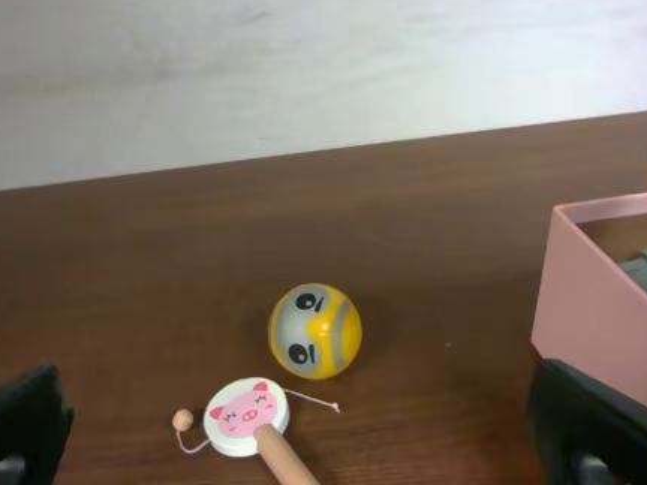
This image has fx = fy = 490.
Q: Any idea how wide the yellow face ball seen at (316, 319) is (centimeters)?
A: Probably around 5.4 cm.
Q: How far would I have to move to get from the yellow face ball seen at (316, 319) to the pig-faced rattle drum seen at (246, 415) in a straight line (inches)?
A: Best guess: 2.7 in.
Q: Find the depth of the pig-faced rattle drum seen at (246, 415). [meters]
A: The depth is 0.281 m.
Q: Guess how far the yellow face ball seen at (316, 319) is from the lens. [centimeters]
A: Depth: 28.2 cm.
